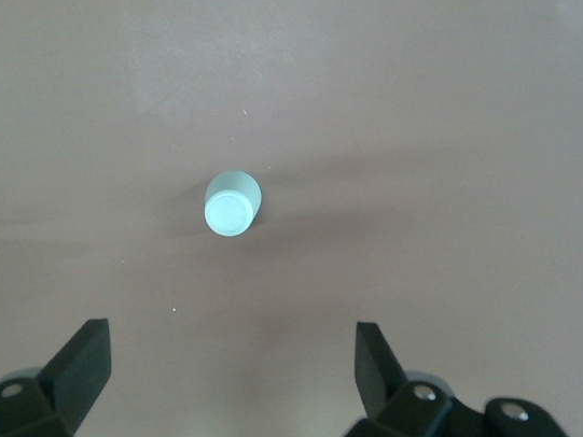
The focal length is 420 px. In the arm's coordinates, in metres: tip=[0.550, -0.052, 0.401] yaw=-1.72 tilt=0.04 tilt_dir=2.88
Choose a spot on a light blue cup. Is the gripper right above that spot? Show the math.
Light blue cup: pixel (234, 194)
Where the gripper would land: (255, 177)
Offset right in the image ≈ -0.023 m
Offset up in the image ≈ -0.007 m
Image right, in the arm's axes = (cos(yaw), sin(yaw)) = (cos(-1.72), sin(-1.72)) = (-0.149, -0.989)
Image up, in the arm's axes = (-sin(yaw), cos(yaw)) = (0.989, -0.149)
Move = offset right × image right + offset up × image up = -0.023 × (-0.149, -0.989) + (-0.007) × (0.989, -0.149) = (-0.003, 0.024) m
Target = tip + move = (0.550, -0.052) + (-0.003, 0.024) = (0.547, -0.028) m
Distance to move = √((-0.003)² + 0.024²) = 0.024 m
Lined up (within 0.02 m)? 0.024 ≥ 0.02, so no
